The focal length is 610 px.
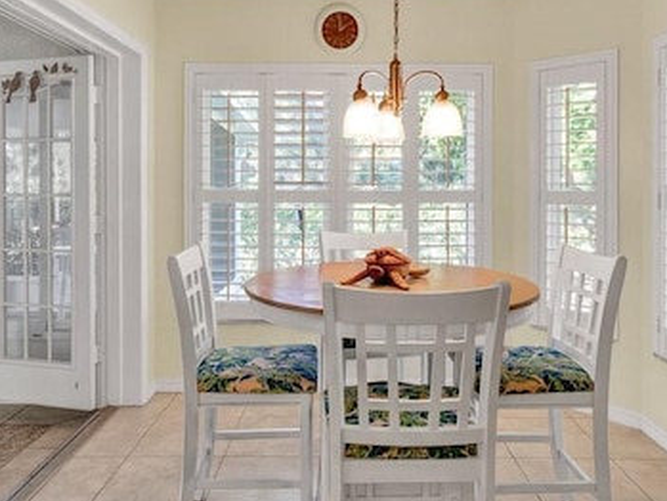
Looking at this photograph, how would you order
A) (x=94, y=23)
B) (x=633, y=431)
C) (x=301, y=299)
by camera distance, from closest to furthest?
(x=301, y=299), (x=94, y=23), (x=633, y=431)

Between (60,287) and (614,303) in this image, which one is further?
(60,287)

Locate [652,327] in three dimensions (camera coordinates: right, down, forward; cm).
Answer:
(161, 38, 311)

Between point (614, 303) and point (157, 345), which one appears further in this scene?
point (157, 345)

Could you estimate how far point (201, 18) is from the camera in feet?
11.7

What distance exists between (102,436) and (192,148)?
1641 mm

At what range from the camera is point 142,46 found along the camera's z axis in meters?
3.33

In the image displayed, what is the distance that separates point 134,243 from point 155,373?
83 cm

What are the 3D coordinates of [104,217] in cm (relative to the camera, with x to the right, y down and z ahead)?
(-128, -19, 340)

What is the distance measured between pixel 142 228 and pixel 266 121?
3.13 ft

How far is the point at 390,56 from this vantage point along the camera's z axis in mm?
3586

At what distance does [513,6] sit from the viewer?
11.6 feet

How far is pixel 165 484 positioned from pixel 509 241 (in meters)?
2.29

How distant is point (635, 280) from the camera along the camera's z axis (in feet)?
10.6

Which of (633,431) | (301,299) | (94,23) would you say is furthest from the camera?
(633,431)

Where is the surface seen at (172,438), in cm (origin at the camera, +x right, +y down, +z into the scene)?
(-80, 92, 313)

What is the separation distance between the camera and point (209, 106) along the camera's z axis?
3.61 m

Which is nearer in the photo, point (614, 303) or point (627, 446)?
point (614, 303)

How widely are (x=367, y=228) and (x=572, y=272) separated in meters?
1.47

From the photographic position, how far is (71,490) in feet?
8.61

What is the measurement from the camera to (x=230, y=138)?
11.9 feet

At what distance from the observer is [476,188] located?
3.68 m

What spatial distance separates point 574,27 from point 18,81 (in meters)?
3.14
